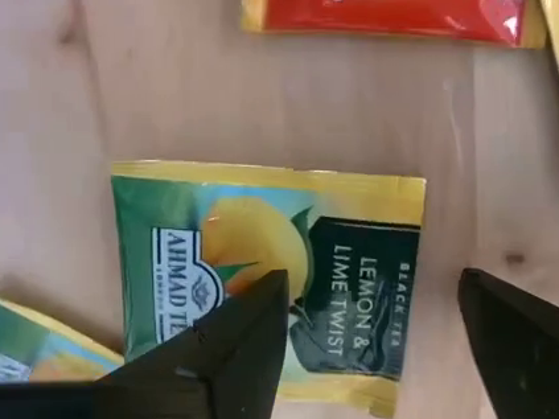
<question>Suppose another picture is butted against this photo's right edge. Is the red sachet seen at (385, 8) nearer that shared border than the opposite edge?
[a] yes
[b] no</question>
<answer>a</answer>
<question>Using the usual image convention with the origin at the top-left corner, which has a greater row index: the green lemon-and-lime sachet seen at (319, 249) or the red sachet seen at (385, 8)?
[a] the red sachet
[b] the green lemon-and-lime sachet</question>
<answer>b</answer>
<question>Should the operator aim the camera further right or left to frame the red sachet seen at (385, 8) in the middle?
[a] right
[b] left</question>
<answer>a</answer>
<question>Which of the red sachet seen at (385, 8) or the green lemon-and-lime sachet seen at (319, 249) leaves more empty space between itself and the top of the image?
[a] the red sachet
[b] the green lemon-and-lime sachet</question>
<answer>b</answer>
